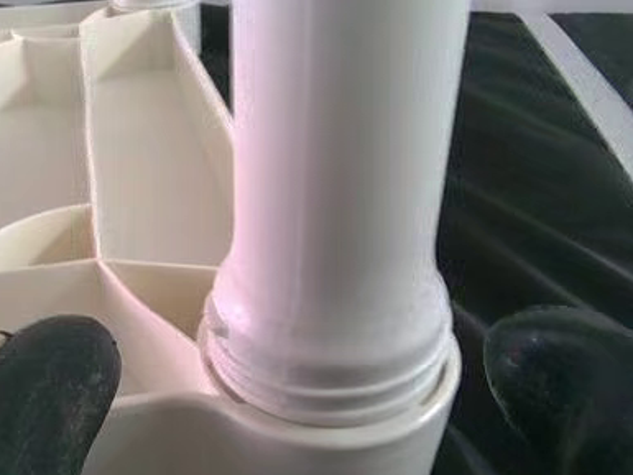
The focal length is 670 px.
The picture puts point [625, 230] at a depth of 32.1 centimetres.
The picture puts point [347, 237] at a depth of 11.3 centimetres.
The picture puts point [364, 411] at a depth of 13.1 centimetres.
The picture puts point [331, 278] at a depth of 11.8 centimetres.
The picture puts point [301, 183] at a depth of 10.8 centimetres.
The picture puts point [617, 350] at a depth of 8.1 centimetres.
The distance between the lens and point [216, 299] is 13.8 centimetres.
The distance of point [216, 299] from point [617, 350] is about 8.0 centimetres.
